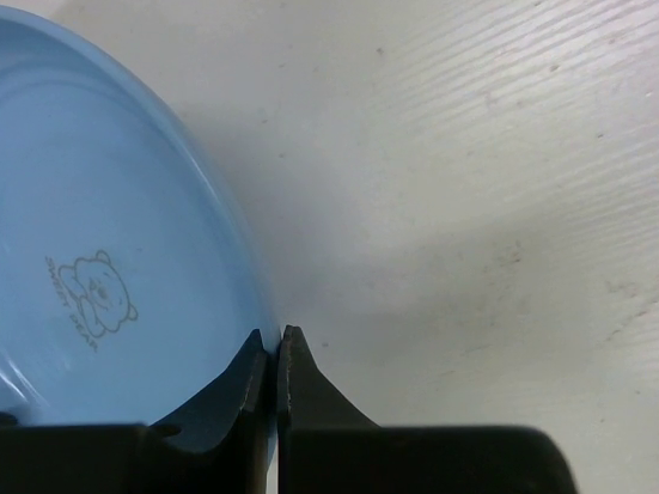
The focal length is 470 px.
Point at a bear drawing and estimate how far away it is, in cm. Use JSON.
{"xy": [95, 285], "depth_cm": 18.8}
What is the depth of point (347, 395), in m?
0.230
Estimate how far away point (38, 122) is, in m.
0.168
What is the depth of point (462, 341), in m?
0.201
